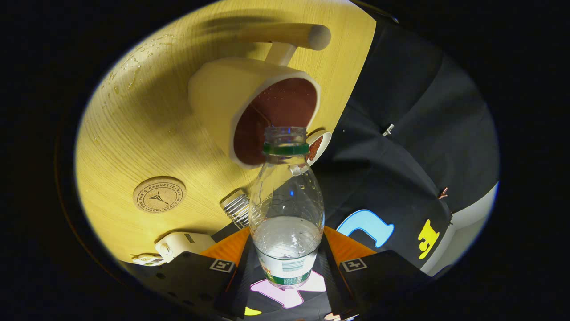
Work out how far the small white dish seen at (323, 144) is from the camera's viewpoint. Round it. It's about 0.60 metres away.
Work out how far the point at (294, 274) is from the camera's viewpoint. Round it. It's about 0.10 metres away.
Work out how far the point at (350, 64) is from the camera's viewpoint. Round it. It's about 0.33 metres away.
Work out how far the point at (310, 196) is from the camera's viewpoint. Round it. It's about 0.09 metres away.
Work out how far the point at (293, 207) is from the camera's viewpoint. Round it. It's about 0.09 metres away.
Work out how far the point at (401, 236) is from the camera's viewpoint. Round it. It's about 0.55 metres away.
